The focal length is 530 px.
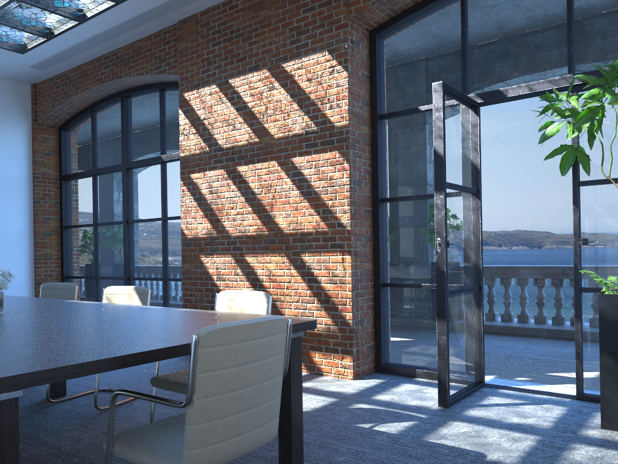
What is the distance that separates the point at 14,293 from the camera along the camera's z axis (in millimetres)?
8442

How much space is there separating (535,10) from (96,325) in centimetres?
413

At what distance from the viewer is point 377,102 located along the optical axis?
523cm

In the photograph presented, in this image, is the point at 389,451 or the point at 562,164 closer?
the point at 389,451

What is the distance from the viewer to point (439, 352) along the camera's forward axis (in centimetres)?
405

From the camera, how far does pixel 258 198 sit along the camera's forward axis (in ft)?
18.6

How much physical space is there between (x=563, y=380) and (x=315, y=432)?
8.49 feet

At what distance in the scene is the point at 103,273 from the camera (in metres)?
8.32

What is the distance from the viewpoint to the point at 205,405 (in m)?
1.98

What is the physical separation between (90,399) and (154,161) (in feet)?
12.7

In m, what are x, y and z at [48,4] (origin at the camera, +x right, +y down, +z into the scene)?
(-2.91, -2.78, 5.98)

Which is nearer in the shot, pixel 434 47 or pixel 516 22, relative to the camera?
pixel 516 22

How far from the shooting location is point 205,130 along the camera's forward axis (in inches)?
242

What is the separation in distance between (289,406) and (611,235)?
284cm

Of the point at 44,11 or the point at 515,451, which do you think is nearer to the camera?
the point at 515,451

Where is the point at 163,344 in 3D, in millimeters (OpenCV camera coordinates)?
(-613, 383, 2248)

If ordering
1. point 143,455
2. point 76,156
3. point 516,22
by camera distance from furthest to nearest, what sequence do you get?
point 76,156, point 516,22, point 143,455

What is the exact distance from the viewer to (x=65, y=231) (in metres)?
8.92

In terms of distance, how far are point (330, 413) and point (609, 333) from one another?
197 centimetres

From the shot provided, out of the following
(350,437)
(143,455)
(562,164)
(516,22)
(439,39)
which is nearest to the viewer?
(143,455)

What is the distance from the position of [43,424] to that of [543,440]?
337 cm

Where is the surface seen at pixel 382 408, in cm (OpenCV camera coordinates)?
(56, 117, 406)

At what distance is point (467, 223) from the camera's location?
4473 mm
